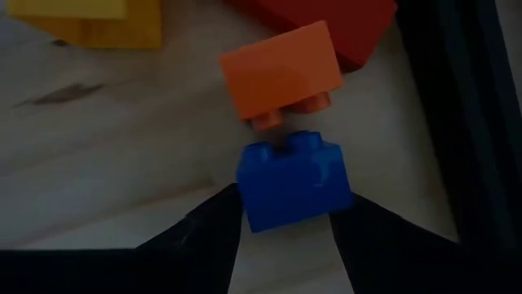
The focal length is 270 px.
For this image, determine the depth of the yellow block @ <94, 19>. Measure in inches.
about 2.9 inches
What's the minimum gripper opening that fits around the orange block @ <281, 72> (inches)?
about 0.8 inches
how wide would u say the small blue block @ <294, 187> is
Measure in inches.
about 1.3 inches
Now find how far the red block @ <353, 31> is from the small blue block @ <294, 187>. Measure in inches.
about 2.2 inches
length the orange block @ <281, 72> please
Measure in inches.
about 1.3 inches
